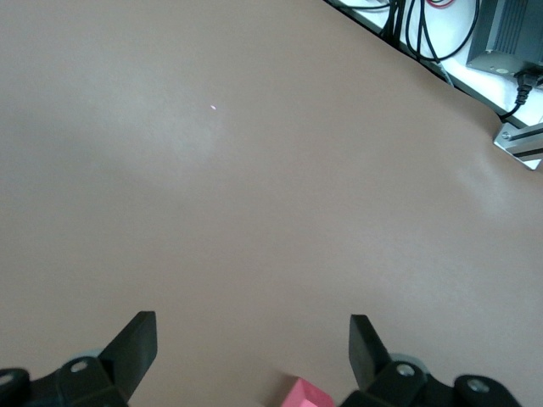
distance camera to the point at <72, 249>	0.52 m
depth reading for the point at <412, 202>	0.53 m
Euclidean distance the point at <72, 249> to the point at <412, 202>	0.55 m
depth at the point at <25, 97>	0.52 m
